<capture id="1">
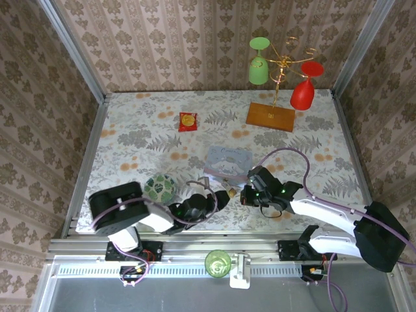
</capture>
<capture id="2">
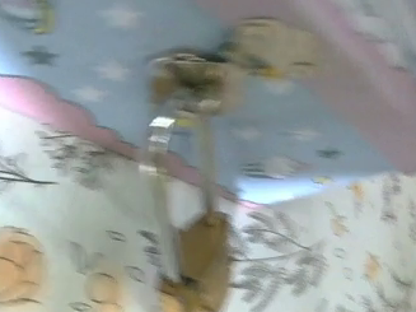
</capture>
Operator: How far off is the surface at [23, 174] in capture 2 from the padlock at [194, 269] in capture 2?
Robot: 4.7 cm
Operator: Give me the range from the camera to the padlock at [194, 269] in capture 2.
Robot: 12.4 cm
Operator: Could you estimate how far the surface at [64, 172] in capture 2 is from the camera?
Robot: 12.8 cm
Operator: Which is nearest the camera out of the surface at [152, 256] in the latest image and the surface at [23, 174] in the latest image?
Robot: The surface at [23, 174] in the latest image
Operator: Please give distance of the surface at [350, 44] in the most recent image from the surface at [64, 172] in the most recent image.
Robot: 7.6 cm
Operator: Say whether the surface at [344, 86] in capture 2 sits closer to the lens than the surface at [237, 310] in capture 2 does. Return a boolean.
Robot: True
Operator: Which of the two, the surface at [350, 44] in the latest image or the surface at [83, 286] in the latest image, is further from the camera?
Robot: The surface at [83, 286] in the latest image
